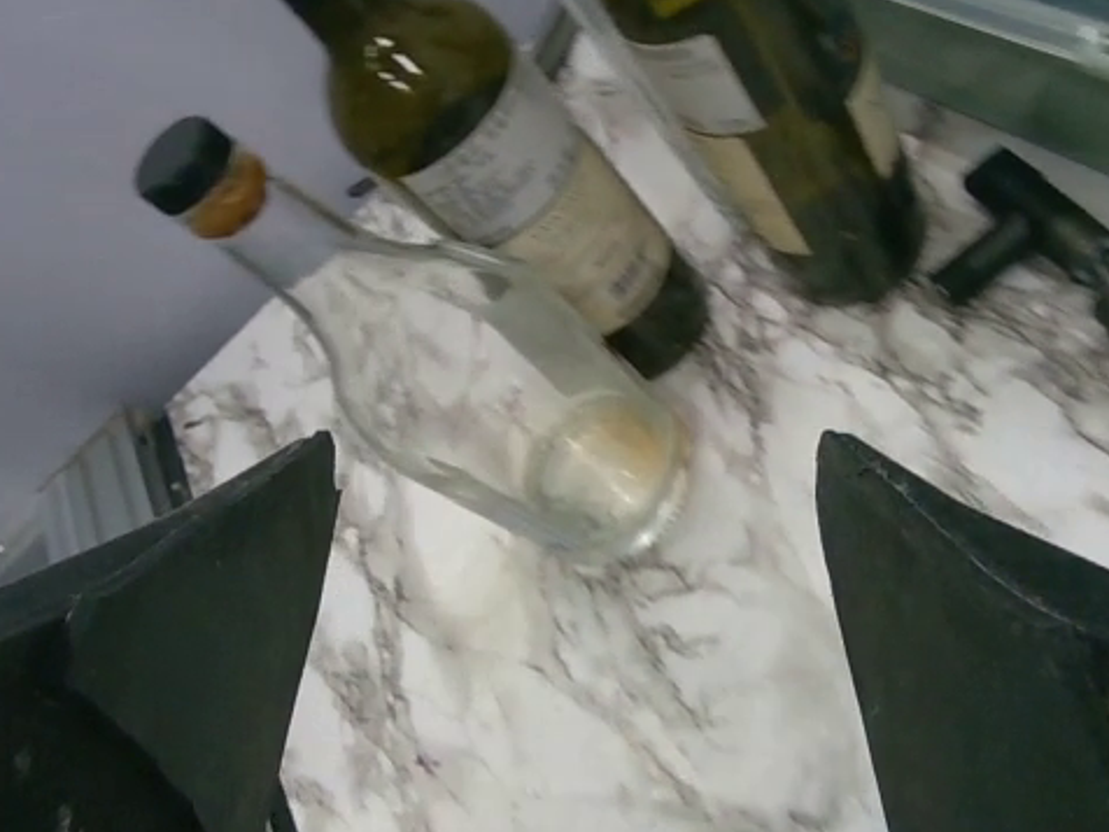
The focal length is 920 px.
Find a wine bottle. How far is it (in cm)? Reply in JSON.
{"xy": [443, 110], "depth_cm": 31.1}
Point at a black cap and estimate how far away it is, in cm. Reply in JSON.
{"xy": [189, 157], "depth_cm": 24.1}
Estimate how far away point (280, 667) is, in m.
0.123
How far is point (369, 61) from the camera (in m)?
0.305
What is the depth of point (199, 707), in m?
0.100
